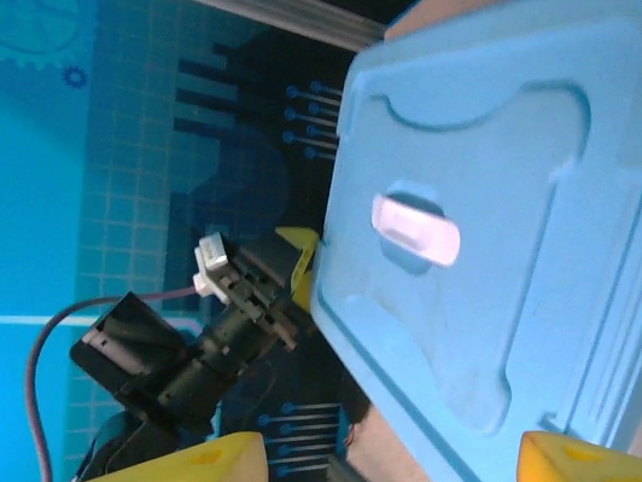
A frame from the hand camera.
1. What is the remaining forward travel for the fingers to reach the blue lid at (531, 154)?
About 15 cm.
2. For alignment with the blue lid at (531, 154), how much vertical motion in the tool frame does the gripper need?
About 3 cm up.
3. whats the distance gripper tips -> the white side handle at (429, 236)
Looks like 19 cm.
4. Which direction and how far sideways to align the fingertips with the blue lid at (531, 154)?
6 cm to the right or so.
